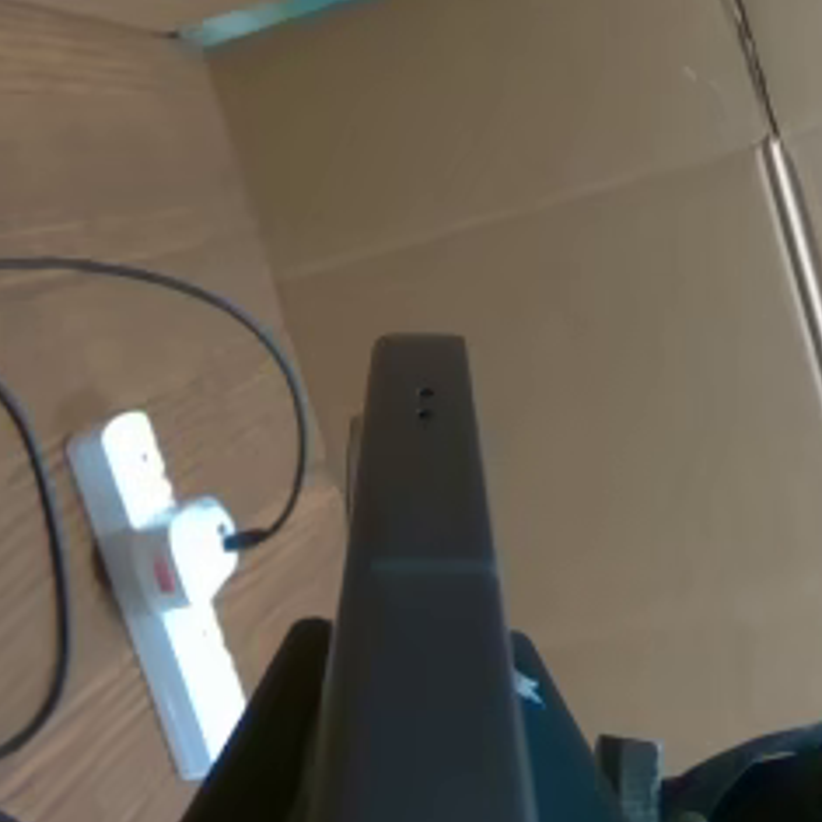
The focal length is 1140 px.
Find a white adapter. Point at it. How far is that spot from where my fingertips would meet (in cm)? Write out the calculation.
Where the fingertips would meet: at (417, 681), depth ~ 9.5 cm
White adapter: at (166, 557), depth ~ 59.8 cm
Forward = object depth - fingertip depth = 59.8 - 9.5 = 50.3 cm
Right of the fingertips ~ -13.7 cm
Down from the fingertips ~ 11.3 cm
Distance = sqrt(forward**2 + right**2 + down**2) = sqrt(50.3**2 + (-13.7)**2 + 11.3**2) = 53.3 cm
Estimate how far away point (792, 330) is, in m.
0.93
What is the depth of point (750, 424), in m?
0.94
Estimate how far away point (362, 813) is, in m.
0.06
